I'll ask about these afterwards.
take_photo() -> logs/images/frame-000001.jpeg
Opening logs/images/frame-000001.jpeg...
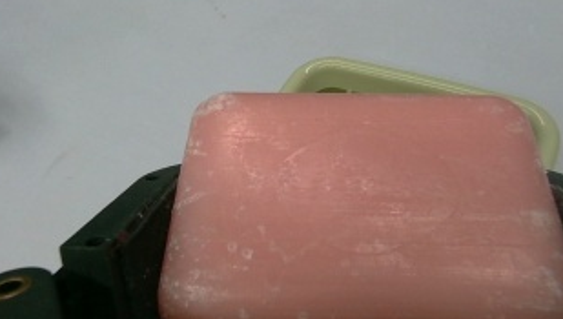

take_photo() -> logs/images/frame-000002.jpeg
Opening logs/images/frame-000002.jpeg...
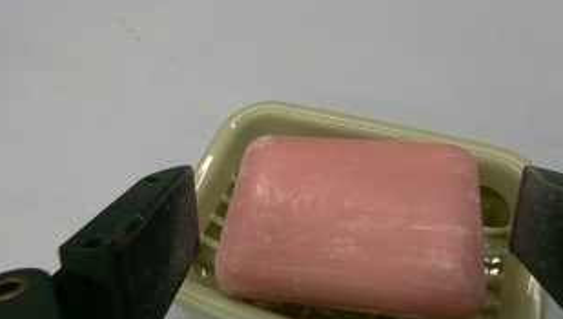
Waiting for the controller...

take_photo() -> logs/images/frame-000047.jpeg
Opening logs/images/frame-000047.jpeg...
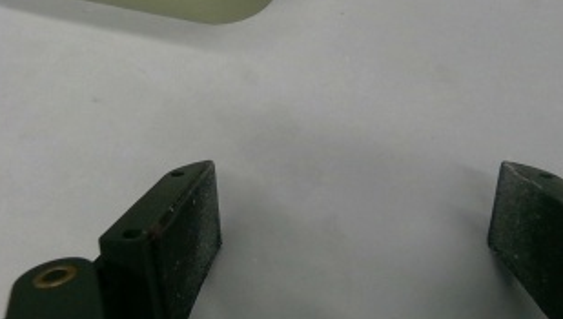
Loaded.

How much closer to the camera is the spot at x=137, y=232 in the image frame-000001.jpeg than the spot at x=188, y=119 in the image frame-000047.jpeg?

5.5 cm.

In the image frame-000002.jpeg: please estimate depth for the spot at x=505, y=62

About 19.1 cm.

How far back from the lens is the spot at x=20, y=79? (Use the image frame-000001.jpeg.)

About 31.3 cm.

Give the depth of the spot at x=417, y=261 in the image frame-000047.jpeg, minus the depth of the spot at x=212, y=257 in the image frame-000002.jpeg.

-4.2 cm.

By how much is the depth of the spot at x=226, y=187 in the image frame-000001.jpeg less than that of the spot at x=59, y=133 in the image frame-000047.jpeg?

5.3 cm.

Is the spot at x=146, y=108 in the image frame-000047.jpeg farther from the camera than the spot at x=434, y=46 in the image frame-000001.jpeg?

No.

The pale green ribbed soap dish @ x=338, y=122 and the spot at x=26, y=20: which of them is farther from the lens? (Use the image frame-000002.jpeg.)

The spot at x=26, y=20.

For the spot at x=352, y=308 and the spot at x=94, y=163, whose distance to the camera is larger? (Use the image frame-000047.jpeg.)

The spot at x=94, y=163.

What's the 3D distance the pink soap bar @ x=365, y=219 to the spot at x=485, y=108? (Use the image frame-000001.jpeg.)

About 3.7 cm.

